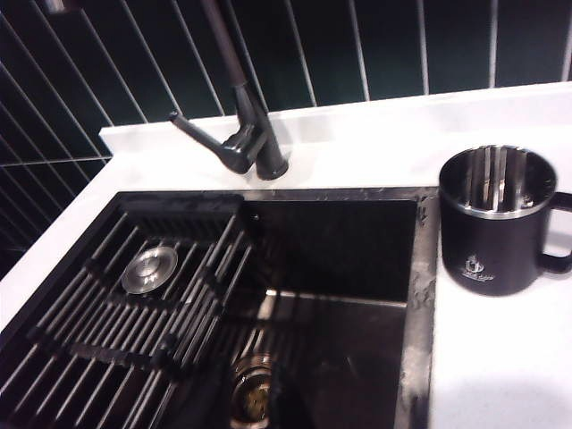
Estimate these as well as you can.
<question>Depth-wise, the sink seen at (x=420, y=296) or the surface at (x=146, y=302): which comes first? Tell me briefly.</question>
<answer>The sink seen at (x=420, y=296) is the nearer one.</answer>
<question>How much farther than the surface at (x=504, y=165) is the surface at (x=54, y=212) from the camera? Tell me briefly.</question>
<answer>By about 65.6 centimetres.</answer>
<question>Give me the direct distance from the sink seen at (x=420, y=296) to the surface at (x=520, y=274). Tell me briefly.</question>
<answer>Somewhere around 8.6 centimetres.</answer>
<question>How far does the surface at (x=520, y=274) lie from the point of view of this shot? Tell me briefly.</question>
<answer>34.3 centimetres.</answer>
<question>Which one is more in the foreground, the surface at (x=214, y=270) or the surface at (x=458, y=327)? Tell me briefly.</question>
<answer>the surface at (x=458, y=327)</answer>
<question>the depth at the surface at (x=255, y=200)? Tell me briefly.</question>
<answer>55.4 centimetres from the camera.</answer>
